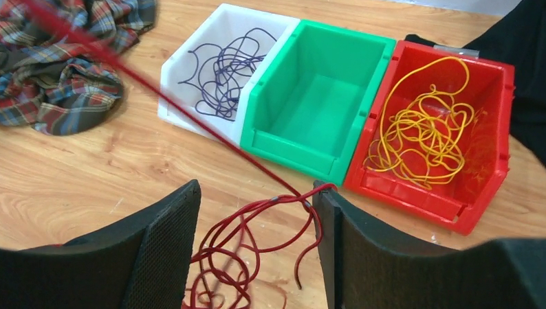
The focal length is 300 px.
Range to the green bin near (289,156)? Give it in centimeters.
31.5 centimeters

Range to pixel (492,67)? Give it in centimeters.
30.9 centimeters

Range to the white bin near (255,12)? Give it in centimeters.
39.2 centimeters

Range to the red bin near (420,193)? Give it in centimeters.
27.6 centimeters

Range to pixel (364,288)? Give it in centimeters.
6.9 centimeters

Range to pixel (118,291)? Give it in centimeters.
6.6 centimeters

